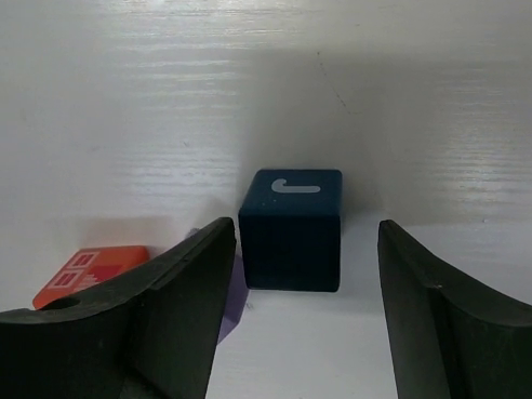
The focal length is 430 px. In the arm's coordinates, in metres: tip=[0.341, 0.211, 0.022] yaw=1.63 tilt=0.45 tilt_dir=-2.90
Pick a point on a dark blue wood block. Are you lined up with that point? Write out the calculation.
Dark blue wood block: at (291, 209)
Where the gripper would land: (304, 228)
Offset right in the picture ≈ -0.001 m
Offset up in the picture ≈ 0.019 m
Picture right, in the arm's axes = (cos(yaw), sin(yaw)) = (cos(1.63), sin(1.63)) = (-0.059, 0.998)
Picture up, in the arm's axes = (-sin(yaw), cos(yaw)) = (-0.998, -0.059)
Move = offset right · picture right + offset up · picture up = -0.001 · (-0.059, 0.998) + 0.019 · (-0.998, -0.059) = (-0.019, -0.002) m
New position = tip + move = (0.341, 0.211) + (-0.019, -0.002) = (0.322, 0.209) m
Distance to move = √((-0.019)² + (-0.002)²) = 0.019 m
Lined up (within 0.02 m)? 0.019 < 0.02, so yes
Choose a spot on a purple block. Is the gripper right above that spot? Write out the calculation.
Purple block: at (233, 313)
Where the gripper would land: (304, 228)
Offset right in the picture ≈ -0.025 m
Offset up in the picture ≈ -0.030 m
Picture right, in the arm's axes = (cos(yaw), sin(yaw)) = (cos(1.63), sin(1.63)) = (-0.059, 0.998)
Picture up, in the arm's axes = (-sin(yaw), cos(yaw)) = (-0.998, -0.059)
Move = offset right · picture right + offset up · picture up = -0.025 · (-0.059, 0.998) + (-0.030) · (-0.998, -0.059) = (0.031, -0.023) m
New position = tip + move = (0.341, 0.211) + (0.031, -0.023) = (0.372, 0.188) m
Distance to move = √(0.031² + (-0.023)²) = 0.039 m
Lined up (within 0.02 m)? 0.039 ≥ 0.02, so no
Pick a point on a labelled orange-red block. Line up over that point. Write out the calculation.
Labelled orange-red block: at (91, 266)
Where the gripper would land: (304, 228)
Offset right in the picture ≈ -0.080 m
Offset up in the picture ≈ -0.017 m
Picture right, in the arm's axes = (cos(yaw), sin(yaw)) = (cos(1.63), sin(1.63)) = (-0.059, 0.998)
Picture up, in the arm's axes = (-sin(yaw), cos(yaw)) = (-0.998, -0.059)
Move = offset right · picture right + offset up · picture up = -0.080 · (-0.059, 0.998) + (-0.017) · (-0.998, -0.059) = (0.022, -0.079) m
New position = tip + move = (0.341, 0.211) + (0.022, -0.079) = (0.363, 0.132) m
Distance to move = √(0.022² + (-0.079)²) = 0.082 m
Lined up to begin with (within 0.02 m)? 0.082 ≥ 0.02, so no
